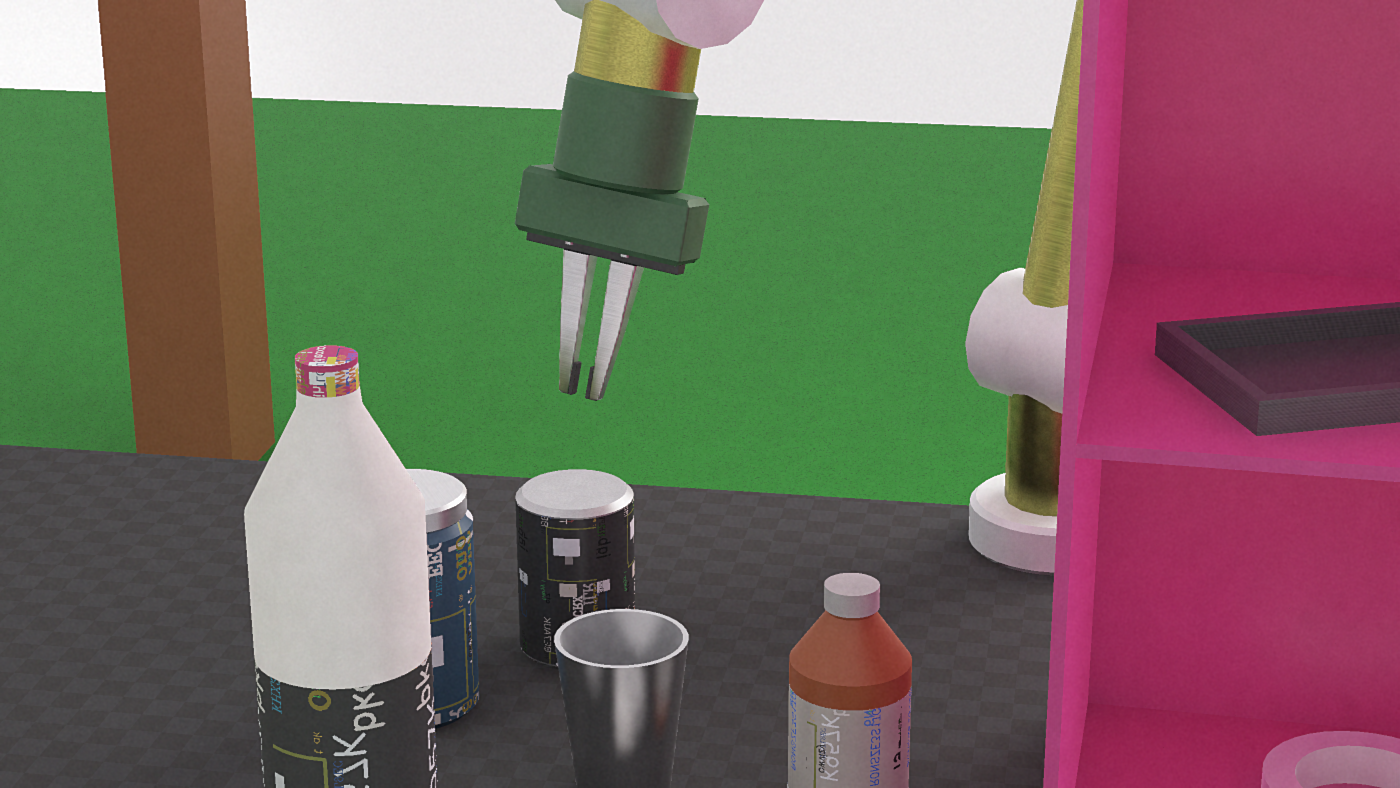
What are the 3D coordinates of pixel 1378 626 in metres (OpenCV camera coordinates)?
(0.396, 0.136, 1.460)

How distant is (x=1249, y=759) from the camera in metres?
1.449

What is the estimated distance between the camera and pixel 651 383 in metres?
4.239

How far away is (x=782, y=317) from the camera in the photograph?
4566 millimetres

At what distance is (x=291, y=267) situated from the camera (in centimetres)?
486.0

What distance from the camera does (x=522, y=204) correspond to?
139.6 centimetres

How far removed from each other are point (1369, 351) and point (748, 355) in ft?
10.223

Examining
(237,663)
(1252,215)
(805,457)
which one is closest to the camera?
(1252,215)

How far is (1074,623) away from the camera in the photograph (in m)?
1.268

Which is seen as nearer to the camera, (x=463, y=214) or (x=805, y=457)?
(x=805, y=457)

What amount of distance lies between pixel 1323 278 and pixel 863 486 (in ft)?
7.968

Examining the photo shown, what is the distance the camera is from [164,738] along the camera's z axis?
149.1 centimetres

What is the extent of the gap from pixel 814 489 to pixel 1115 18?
101.67 inches

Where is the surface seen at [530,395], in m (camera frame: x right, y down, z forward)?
(-0.284, 0.003, 4.186)

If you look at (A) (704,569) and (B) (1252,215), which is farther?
(A) (704,569)

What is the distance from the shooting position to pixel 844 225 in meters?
5.120

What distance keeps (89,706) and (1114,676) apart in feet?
2.048

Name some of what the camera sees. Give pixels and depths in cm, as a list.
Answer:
- can (571, 553): 154.1 cm
